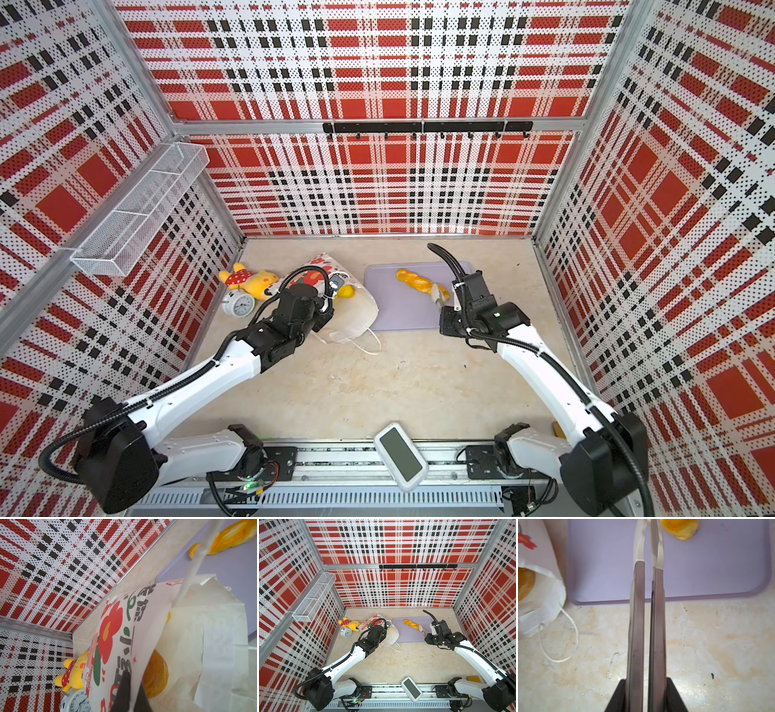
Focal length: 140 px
| foreground pick, the spot at (712, 600) vs the spot at (525, 647) | The spot at (712, 600) |
| the spot at (765, 575) camera depth | 20.8 cm |
| the spot at (769, 609) z-depth | 21.1 cm |
